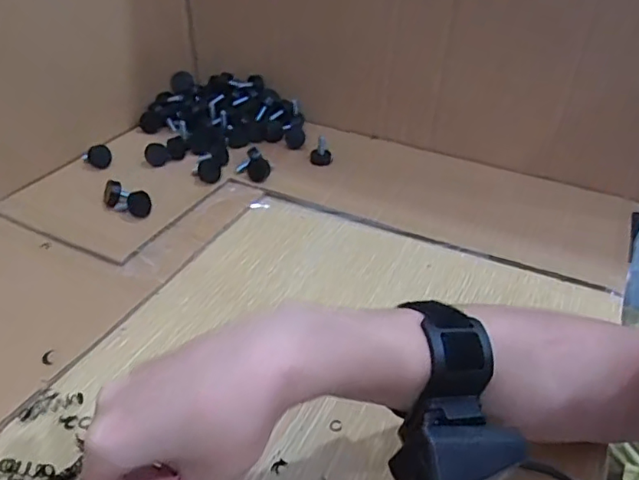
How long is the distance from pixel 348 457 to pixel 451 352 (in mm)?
129

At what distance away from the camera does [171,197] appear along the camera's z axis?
0.60 metres

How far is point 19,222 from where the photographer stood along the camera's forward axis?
0.55 metres

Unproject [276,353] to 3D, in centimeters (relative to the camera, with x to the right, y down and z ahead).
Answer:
(-1.9, 5.0, 24.8)

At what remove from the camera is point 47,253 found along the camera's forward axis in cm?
52.4

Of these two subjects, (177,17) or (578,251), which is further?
(177,17)

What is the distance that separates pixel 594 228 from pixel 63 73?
607 millimetres

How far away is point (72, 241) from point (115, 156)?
15.5 centimetres

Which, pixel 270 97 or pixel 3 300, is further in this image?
pixel 270 97

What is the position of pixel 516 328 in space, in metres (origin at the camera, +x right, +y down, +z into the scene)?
(0.108, 0.049, 0.306)

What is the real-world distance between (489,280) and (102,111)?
1.615 ft

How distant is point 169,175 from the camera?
63.7cm

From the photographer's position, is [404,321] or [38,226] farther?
[38,226]

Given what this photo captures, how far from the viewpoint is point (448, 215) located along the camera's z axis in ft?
1.91

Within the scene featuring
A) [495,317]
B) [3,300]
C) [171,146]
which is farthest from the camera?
[171,146]

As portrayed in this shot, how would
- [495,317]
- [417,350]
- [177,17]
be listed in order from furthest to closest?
[177,17] → [495,317] → [417,350]

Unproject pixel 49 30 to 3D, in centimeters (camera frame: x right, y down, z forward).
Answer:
(-29.7, -23.1, 61.3)

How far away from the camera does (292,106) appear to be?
72.8 centimetres

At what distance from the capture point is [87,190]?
0.60 metres

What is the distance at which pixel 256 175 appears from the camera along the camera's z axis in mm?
633

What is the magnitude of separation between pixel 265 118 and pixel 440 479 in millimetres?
540

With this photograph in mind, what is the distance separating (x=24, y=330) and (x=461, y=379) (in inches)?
13.79

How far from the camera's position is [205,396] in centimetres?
24.5
